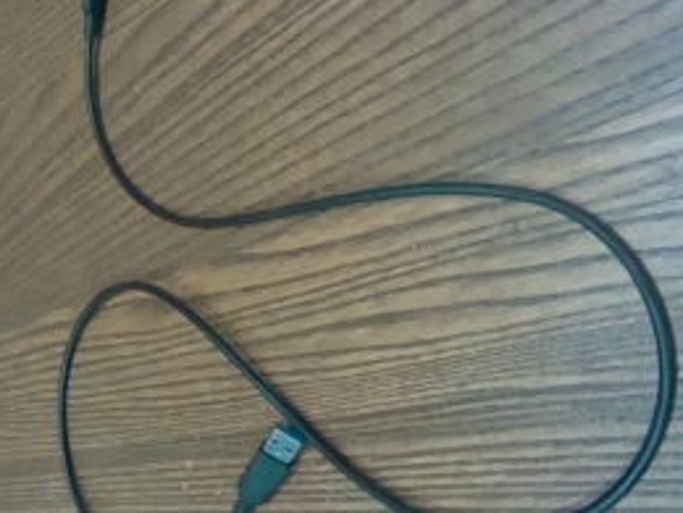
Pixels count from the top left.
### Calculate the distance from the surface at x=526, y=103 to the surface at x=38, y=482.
12.7 in

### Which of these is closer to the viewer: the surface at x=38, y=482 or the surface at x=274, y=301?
The surface at x=274, y=301

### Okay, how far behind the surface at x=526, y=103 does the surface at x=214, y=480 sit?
3.1 in

